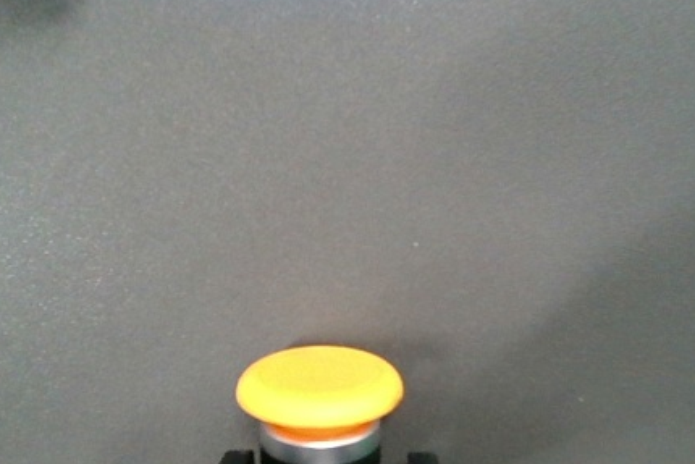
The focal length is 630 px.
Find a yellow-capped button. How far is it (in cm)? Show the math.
Position in the image: (309, 387)
Opposite edges: (236, 388), (401, 388)
Span in the image = 401 - 236 = 165 px
Physical span: about 3.7 cm
Distance from the camera = focal length * physical span / span in the image = 630 * 3.7 / 165 = 14.1 cm
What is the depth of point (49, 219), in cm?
16.1
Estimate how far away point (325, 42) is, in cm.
15.6
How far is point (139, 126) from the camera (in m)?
0.158
